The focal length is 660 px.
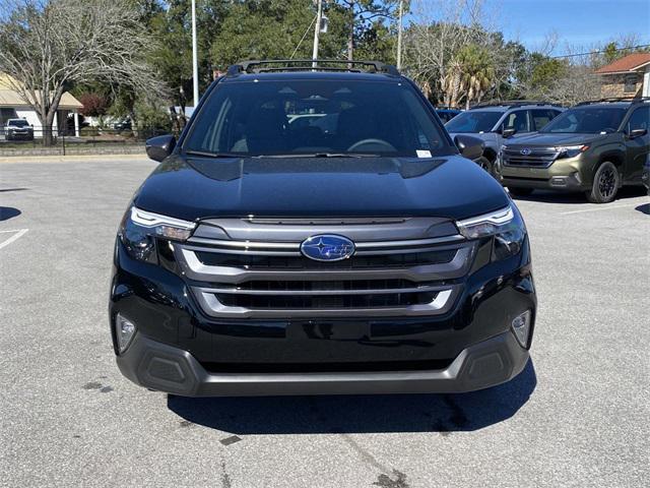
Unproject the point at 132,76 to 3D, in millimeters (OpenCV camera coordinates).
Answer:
(-8589, -7456, 29250)

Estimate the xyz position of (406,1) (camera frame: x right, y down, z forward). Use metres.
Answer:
(5.72, -16.95, 45.88)

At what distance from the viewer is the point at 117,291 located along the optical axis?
3.07 metres

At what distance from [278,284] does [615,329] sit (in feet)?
10.9

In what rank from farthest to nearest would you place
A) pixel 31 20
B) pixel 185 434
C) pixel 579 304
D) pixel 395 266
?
pixel 31 20 → pixel 579 304 → pixel 185 434 → pixel 395 266

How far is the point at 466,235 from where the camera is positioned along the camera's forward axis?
2.95m

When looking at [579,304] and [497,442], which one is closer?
[497,442]

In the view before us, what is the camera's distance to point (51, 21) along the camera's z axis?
2819 cm

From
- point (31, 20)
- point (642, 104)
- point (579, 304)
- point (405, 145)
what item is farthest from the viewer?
point (31, 20)

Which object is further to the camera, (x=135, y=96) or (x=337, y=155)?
(x=135, y=96)

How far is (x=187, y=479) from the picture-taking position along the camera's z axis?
117 inches

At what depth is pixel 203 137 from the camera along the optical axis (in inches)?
169

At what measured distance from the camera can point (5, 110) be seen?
210 feet

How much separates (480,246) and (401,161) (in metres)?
1.00

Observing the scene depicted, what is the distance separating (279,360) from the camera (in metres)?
2.88

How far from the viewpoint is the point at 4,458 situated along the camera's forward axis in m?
3.14

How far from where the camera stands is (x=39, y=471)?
3.03 m

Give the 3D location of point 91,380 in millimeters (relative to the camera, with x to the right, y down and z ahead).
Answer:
(-1438, 843, 4043)

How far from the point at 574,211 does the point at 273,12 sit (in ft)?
124

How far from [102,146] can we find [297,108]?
88.9 ft

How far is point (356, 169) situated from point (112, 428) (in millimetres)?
1882

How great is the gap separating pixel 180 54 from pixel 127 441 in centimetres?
4070

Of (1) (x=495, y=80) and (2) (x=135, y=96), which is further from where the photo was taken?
(1) (x=495, y=80)
